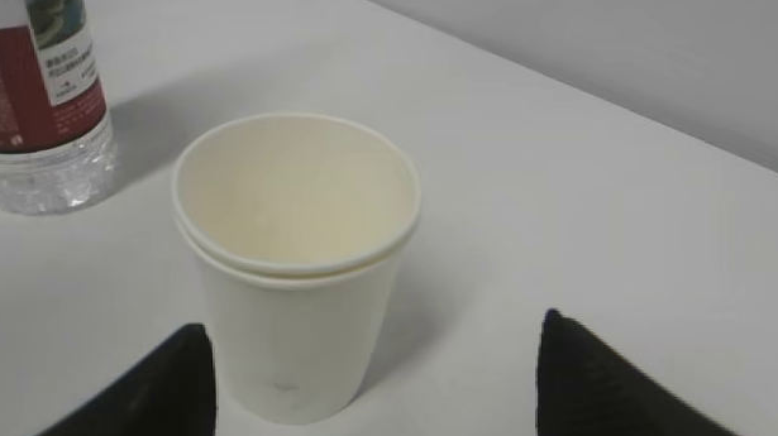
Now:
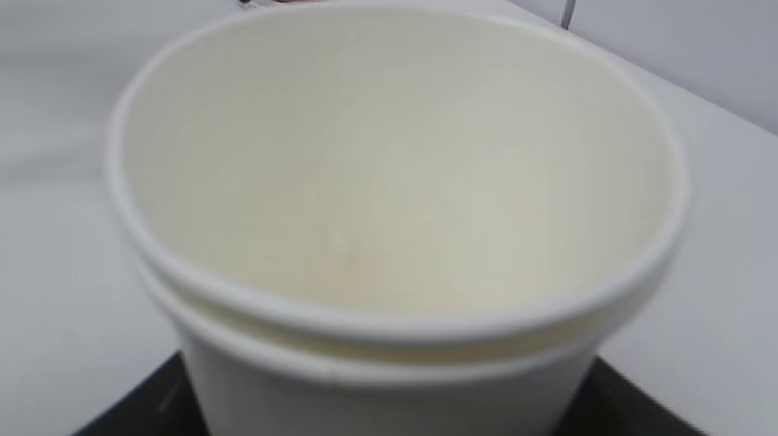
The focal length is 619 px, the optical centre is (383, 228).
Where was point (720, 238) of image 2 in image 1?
[431, 114]
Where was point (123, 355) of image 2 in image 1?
[52, 251]
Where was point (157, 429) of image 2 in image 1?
on the gripper
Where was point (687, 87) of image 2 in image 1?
[405, 14]
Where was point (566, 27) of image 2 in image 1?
out of view
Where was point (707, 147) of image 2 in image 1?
[421, 56]
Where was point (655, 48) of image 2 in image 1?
out of view
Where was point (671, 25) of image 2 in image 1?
out of view
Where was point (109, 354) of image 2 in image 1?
[41, 252]
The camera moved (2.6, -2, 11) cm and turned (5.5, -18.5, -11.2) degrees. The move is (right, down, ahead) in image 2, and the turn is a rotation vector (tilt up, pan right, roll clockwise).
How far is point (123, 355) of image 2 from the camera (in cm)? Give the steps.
Same point in image 1: (52, 251)
Lens distortion: small
Without the rotation = (52, 251) rotated by (-5.5, 18.5, 11.2) degrees = (272, 265)
Disparity in x = 272 - 123 = 149 px
Pixels from centre = 272 - 383 = -111 px
Depth = (focal length × move right - pixels from centre × move ahead) / disparity = (619 × 2.6 - (-111) × 11) / 149 = (1609.4 - (-1221)) / 149 = 2830.4 / 149 = 19.0 cm
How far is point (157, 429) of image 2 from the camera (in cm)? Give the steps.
Same point in image 1: it moves with the camera, so can't triangulate
Depth ≈ 8.0 cm
